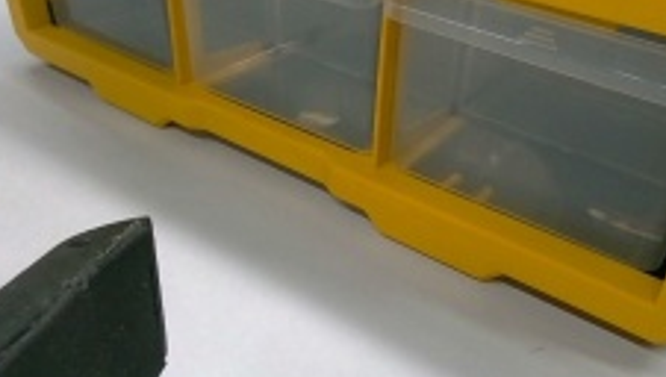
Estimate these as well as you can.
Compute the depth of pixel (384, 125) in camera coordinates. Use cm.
It's roughly 25.5 centimetres from the lens.
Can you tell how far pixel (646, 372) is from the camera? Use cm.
That's 20.5 centimetres.
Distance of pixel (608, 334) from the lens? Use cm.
Roughly 22.0 centimetres.
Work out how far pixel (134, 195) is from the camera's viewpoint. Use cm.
That's 28.9 centimetres.
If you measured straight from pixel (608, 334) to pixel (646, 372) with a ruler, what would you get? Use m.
I'd say 0.019 metres.
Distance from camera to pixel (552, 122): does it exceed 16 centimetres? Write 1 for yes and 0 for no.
1
